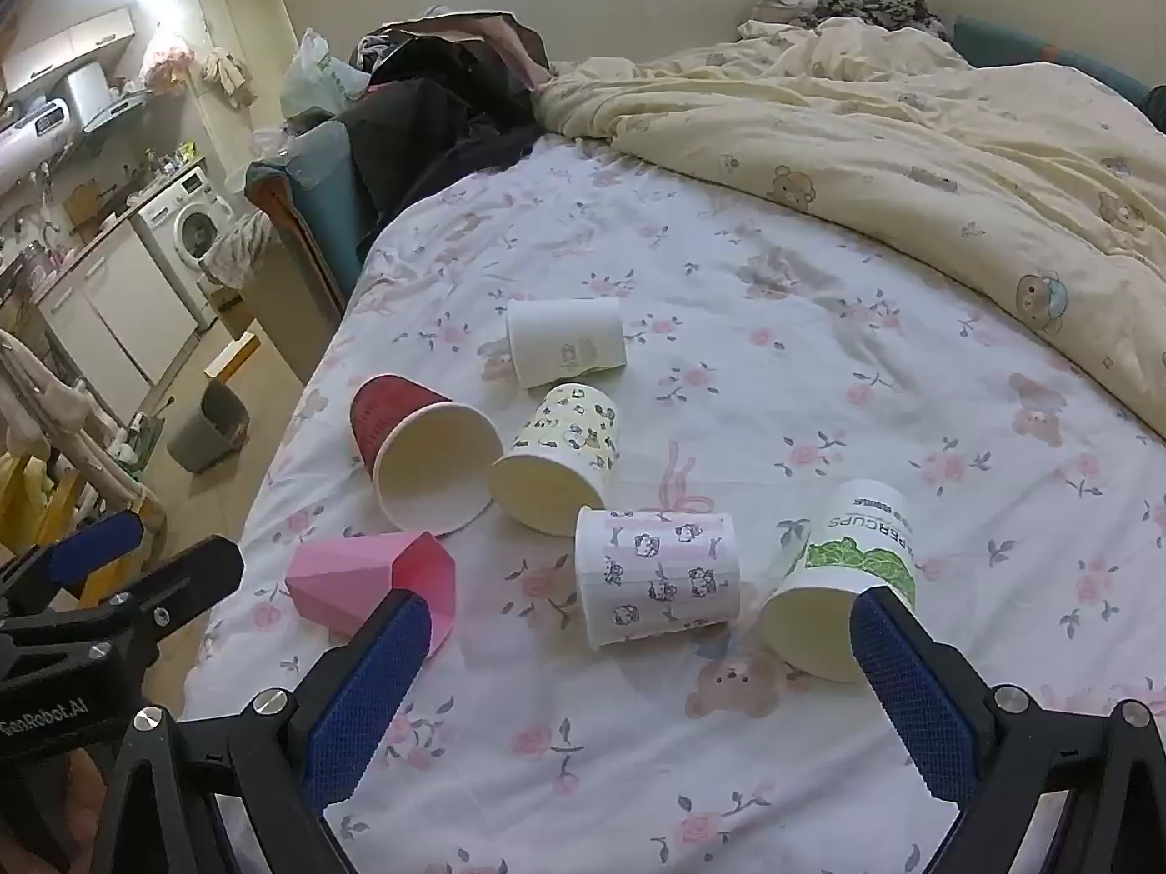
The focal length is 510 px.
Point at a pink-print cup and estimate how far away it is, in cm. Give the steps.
Pixel: (657, 576)
Edges: (576, 578), (738, 563)
Span in pixels = √((738 - 576)² + (578 - 563)²) = 163 px
True span ≈ 7.2 cm
Distance = focal length · true span / span in pixels = 510 · 7.2 / 163 = 22.5 cm
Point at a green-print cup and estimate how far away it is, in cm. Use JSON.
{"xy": [844, 576], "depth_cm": 18.9}
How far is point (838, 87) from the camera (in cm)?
64.5
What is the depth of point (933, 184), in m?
0.395
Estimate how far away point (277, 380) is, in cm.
139.7
